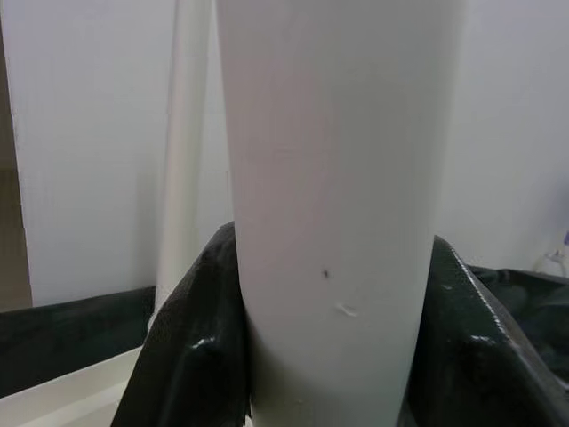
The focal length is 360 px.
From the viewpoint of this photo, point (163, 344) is 56 mm away.
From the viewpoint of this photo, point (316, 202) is 53 mm away.
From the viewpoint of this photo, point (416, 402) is 61 mm away.
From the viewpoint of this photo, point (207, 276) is 63 mm away.
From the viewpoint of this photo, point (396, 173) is 53 mm away.
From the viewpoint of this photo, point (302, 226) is 54 mm away.
